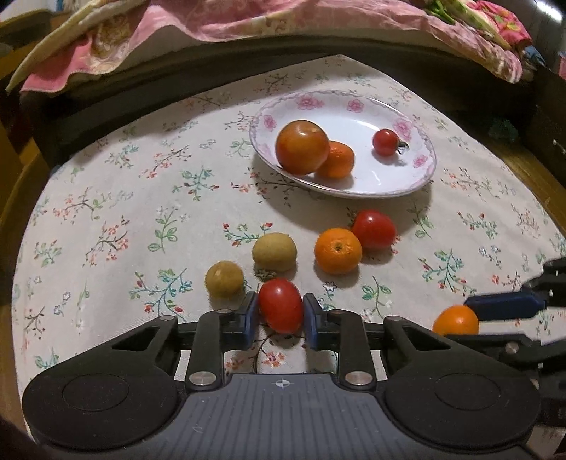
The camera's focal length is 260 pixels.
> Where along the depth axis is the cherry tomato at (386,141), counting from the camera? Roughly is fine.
It's about 24 cm away.
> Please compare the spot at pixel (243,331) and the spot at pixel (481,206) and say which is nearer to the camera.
The spot at pixel (243,331), it seems.
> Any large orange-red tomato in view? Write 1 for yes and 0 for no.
1
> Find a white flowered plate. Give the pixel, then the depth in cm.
(417,176), 21 cm
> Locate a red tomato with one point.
(374,229)
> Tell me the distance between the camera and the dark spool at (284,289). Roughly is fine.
I can't tell, because I don't see any dark spool.
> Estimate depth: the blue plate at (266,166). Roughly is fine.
This image doesn't seem to have a blue plate in it.
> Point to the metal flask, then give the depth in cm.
I don't see a metal flask.
